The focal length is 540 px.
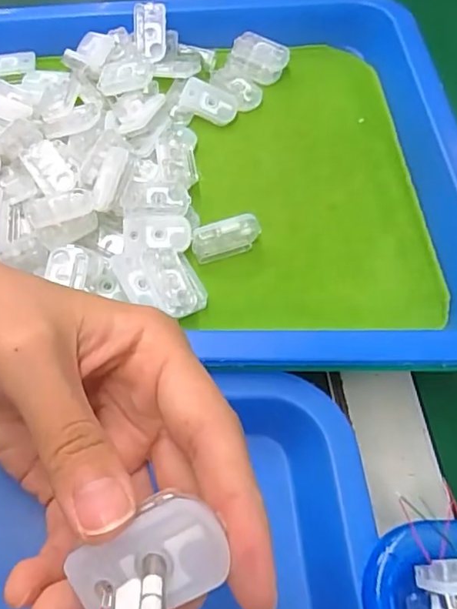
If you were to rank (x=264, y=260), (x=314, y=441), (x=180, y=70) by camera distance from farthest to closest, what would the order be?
(x=180, y=70) > (x=264, y=260) > (x=314, y=441)

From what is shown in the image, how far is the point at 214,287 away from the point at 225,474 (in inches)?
6.72

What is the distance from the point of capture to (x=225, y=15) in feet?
1.195

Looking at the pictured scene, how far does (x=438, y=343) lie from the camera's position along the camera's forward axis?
0.266 m

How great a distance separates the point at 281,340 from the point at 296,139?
156 mm

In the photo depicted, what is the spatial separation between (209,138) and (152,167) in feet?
0.178

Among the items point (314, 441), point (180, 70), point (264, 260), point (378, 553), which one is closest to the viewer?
point (378, 553)

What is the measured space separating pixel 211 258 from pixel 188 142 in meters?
0.076

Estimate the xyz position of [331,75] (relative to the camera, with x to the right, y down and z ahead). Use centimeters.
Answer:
(6.8, -15.8, 37.8)

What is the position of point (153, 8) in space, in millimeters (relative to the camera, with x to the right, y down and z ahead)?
(-50, -198, 340)

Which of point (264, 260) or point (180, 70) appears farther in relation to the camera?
point (180, 70)

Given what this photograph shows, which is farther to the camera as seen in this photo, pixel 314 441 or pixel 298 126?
pixel 298 126

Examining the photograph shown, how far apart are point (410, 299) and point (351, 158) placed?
0.321 feet

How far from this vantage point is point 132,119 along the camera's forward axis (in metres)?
0.313

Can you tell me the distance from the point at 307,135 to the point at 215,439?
0.260m

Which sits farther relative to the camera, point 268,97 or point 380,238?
point 268,97

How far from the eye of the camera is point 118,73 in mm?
331

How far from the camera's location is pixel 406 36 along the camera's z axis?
361 millimetres

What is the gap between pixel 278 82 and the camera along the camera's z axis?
0.368 m

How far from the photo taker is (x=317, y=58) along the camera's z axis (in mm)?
387

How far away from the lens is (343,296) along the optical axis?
30.4 cm

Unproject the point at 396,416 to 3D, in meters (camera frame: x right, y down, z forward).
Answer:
(0.079, 0.053, 0.295)

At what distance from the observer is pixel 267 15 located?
369 mm
